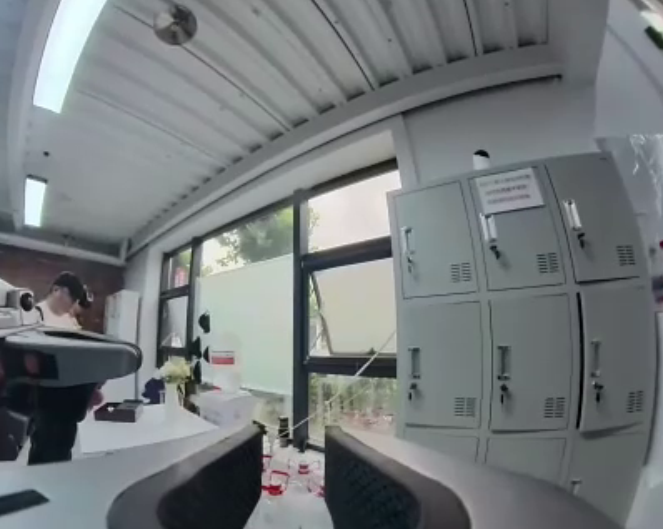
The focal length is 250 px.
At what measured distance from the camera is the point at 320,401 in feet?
6.09

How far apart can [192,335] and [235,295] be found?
0.92 m

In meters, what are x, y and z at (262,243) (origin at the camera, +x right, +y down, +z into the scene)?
(-0.702, -0.225, 2.522)

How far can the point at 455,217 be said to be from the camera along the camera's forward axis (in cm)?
91.1

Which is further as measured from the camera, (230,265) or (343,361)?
(230,265)

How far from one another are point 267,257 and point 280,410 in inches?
58.39

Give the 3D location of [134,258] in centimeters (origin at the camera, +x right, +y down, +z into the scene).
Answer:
(-335.8, -20.7, 354.2)

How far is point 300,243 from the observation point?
2131mm

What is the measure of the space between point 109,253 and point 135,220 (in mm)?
1230

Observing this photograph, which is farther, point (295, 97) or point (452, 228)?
point (295, 97)

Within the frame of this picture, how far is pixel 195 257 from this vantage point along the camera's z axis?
3.00m

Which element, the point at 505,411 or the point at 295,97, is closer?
the point at 505,411

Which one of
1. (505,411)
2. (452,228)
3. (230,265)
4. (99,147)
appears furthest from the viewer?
(230,265)

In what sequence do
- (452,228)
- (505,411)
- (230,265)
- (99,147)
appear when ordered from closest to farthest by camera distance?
(505,411) → (452,228) → (99,147) → (230,265)

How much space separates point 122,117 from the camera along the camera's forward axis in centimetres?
145.2

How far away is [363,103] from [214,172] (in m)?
1.59

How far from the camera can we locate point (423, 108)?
1.61 m

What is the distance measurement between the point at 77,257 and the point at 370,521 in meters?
5.04

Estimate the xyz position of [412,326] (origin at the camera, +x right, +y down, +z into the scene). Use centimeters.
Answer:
(29.6, 21.9, 88.7)

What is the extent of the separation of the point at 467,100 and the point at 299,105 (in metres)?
1.17

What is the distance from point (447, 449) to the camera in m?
0.70

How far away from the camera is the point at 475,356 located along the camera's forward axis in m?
0.76

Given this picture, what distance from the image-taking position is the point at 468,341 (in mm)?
780
